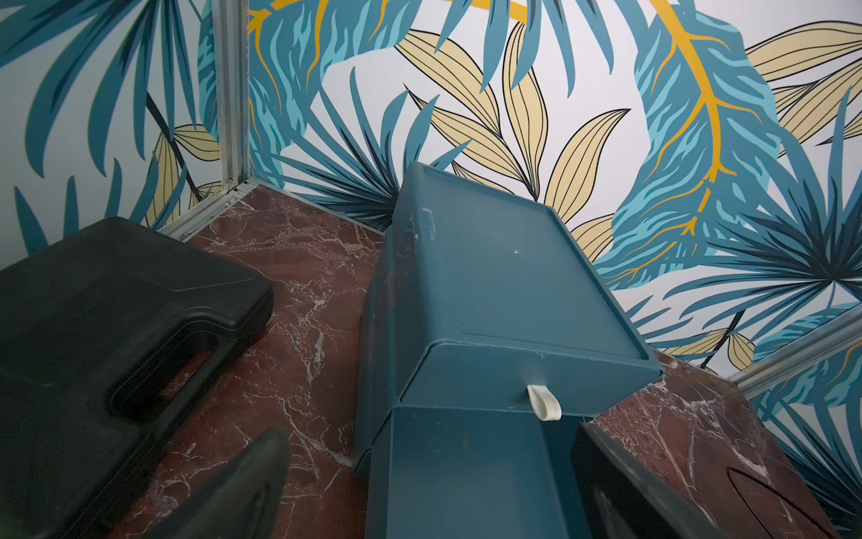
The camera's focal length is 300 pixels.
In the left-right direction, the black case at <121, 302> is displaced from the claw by 27.6 centimeters to the left.
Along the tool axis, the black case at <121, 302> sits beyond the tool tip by 16.4 centimeters.
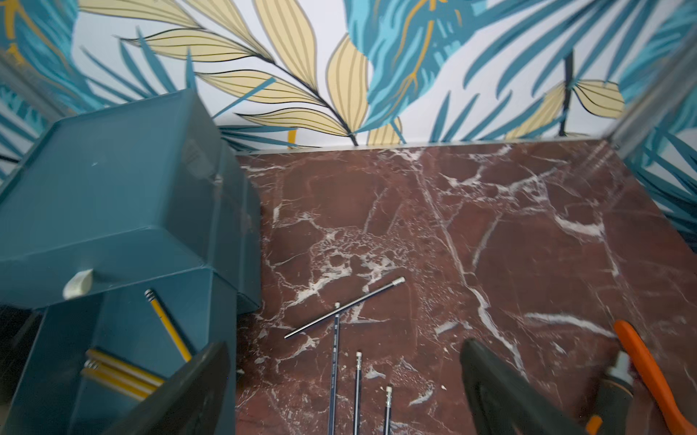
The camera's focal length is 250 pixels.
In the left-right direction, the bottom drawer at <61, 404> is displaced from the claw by 29.4 centimeters to the left.
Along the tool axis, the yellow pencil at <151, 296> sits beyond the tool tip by 17.1 centimeters.
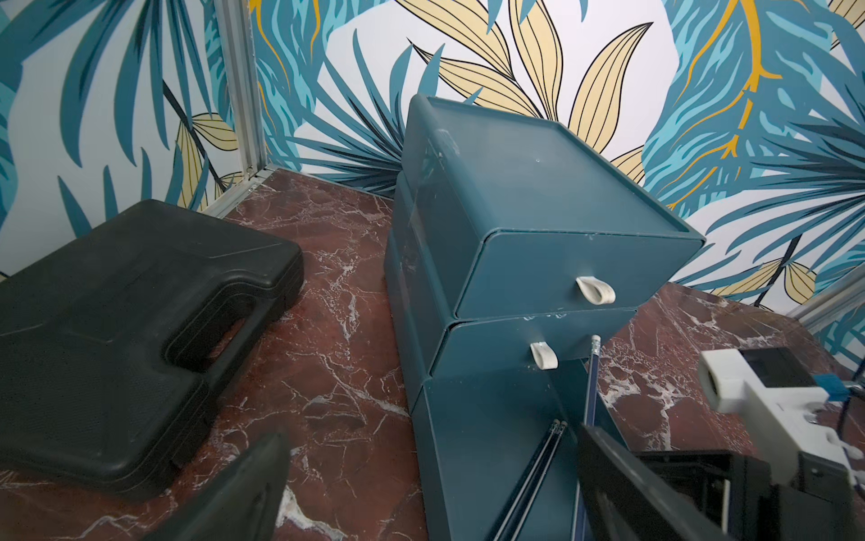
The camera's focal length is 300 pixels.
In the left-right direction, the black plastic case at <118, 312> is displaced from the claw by 25.4 centimeters to the left.
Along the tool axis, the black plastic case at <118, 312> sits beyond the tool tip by 14.2 centimeters.
